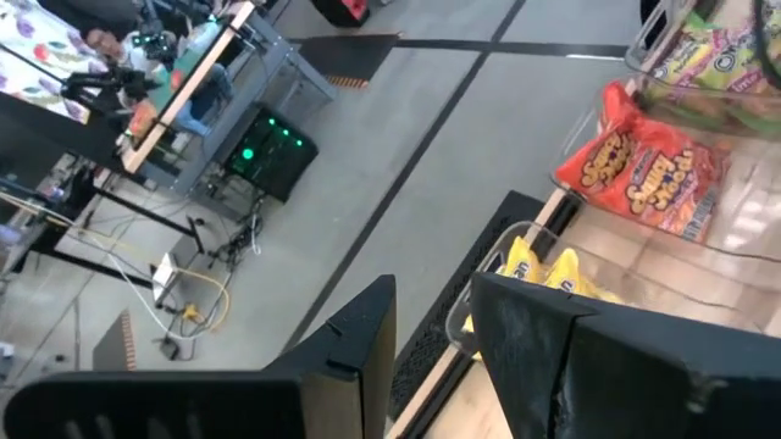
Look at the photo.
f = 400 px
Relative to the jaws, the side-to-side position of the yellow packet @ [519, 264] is one hundred thirty-two millimetres right.
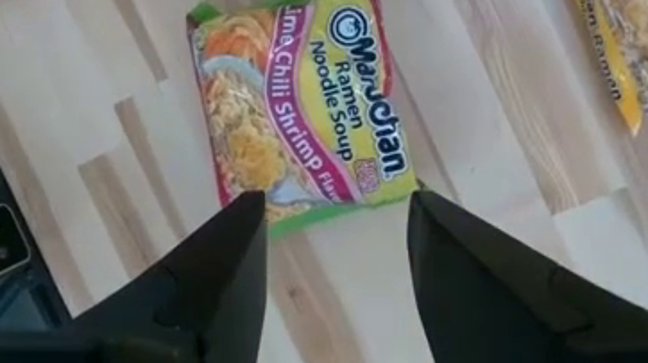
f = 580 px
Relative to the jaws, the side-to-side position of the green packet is eight millimetres left.
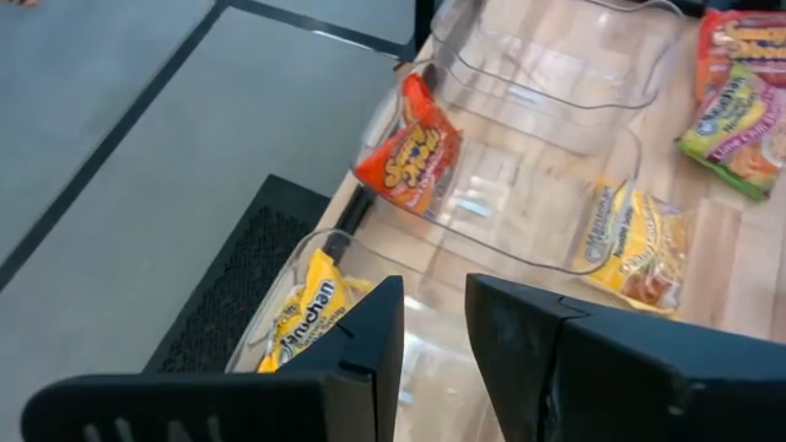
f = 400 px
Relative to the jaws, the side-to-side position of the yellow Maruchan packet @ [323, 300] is seventy-five millimetres left.
